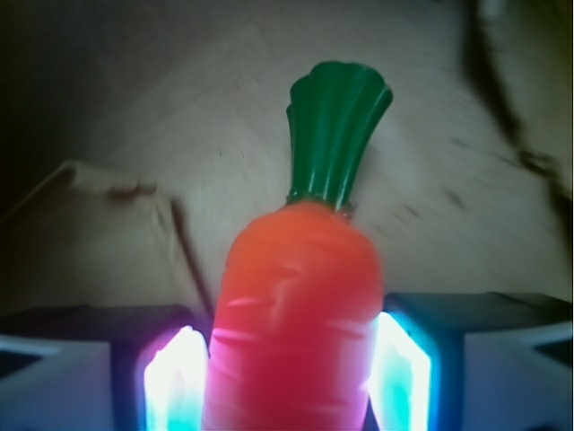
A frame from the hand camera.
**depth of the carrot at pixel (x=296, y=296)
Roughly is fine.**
6 cm.

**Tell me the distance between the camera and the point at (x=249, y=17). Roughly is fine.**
8 cm.

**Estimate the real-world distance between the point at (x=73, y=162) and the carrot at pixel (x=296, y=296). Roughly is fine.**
7 cm.

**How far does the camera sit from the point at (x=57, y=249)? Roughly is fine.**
8 cm.

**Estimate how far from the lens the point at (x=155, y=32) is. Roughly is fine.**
8 cm.

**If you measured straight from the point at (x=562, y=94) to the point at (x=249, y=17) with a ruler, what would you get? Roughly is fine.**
10 cm.

